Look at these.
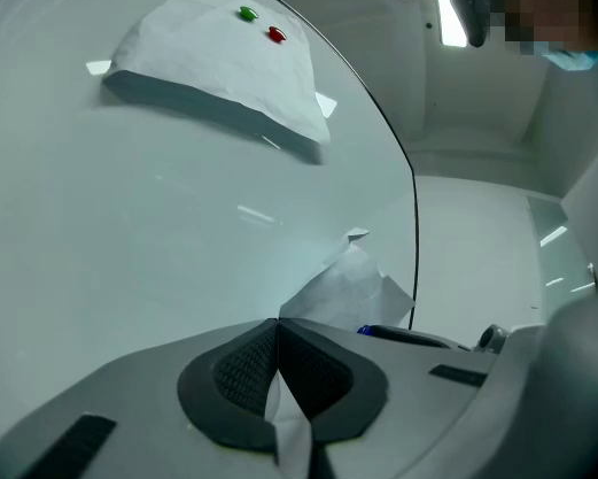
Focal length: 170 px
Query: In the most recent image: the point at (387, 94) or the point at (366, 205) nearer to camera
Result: Of the point at (387, 94) and the point at (366, 205), the lower depth value goes to the point at (366, 205).
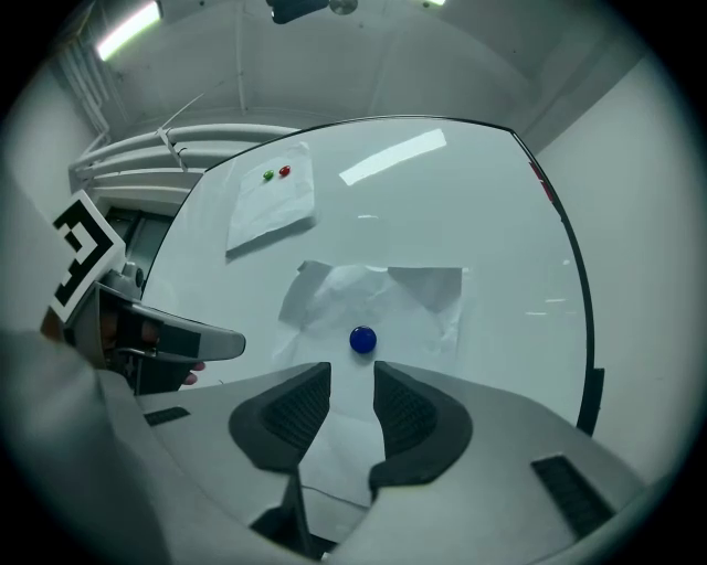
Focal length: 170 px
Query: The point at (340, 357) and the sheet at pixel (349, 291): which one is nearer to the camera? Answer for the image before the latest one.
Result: Between the point at (340, 357) and the sheet at pixel (349, 291), the one that comes first in depth is the point at (340, 357).
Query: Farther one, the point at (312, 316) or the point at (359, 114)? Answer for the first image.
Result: Of the point at (312, 316) and the point at (359, 114), the camera is farther from the point at (359, 114).
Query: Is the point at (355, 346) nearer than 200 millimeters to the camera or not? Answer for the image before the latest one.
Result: yes
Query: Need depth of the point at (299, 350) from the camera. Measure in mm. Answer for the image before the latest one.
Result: The distance between the lens and the point at (299, 350) is 86 millimeters.
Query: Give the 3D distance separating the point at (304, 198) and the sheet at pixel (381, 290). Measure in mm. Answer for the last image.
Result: The point at (304, 198) and the sheet at pixel (381, 290) sit about 216 millimeters from each other.
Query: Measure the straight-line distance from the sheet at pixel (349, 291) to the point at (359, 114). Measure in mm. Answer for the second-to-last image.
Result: The point at (359, 114) lies at a distance from the sheet at pixel (349, 291) of about 322 millimeters.
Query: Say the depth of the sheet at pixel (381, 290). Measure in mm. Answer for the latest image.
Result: From the lens, the sheet at pixel (381, 290) is about 193 millimeters away.
